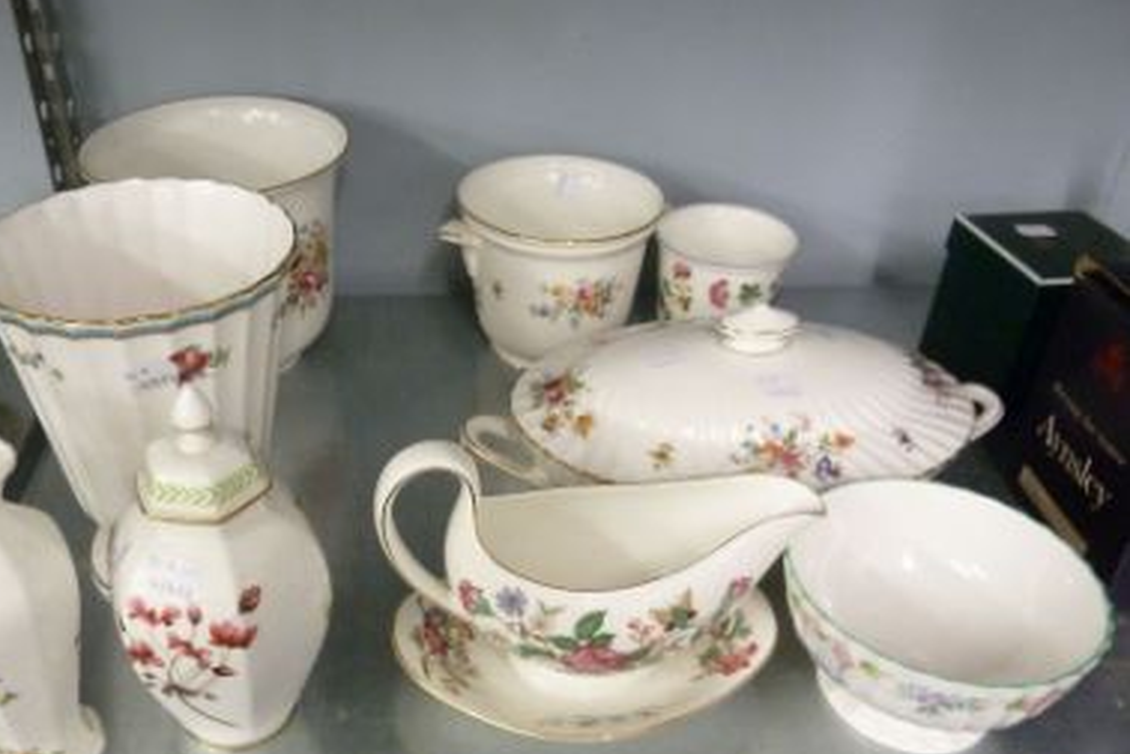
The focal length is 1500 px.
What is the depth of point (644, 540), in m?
0.775
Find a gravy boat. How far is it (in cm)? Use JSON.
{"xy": [596, 561], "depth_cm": 77.7}
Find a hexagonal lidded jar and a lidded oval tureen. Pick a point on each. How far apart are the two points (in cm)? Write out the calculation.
Hexagonal lidded jar: at (216, 584), depth ≈ 64.0 cm
Lidded oval tureen: at (742, 402), depth ≈ 79.5 cm
Offset in the image plane ≈ 26.9 cm
Depth offset = 79.5 − 64.0 = 15.5 cm
Total distance = √(offset in the image plane² + depth offset²) = √(26.9² + 15.5²) = 31.0 cm
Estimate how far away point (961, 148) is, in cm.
102.3
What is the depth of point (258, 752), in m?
0.730
